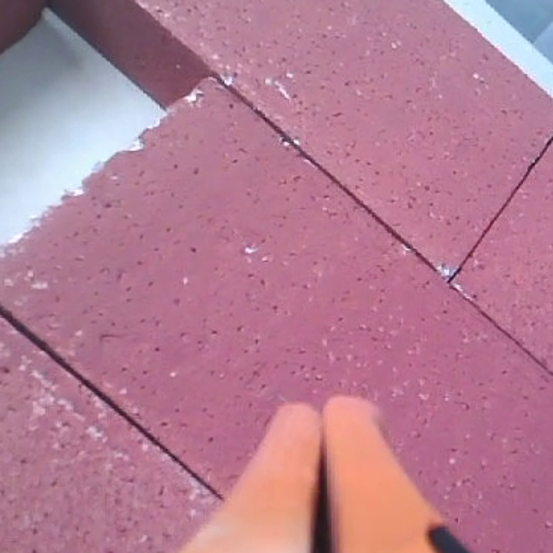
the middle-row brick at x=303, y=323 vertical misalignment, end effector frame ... 4.3 cm down
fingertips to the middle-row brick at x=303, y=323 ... 15.0 cm
